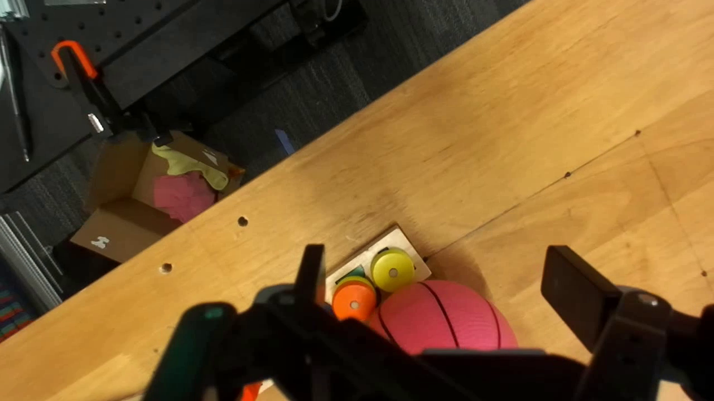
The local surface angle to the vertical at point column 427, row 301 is 17°.
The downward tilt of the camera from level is 79°.
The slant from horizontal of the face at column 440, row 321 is 53°.
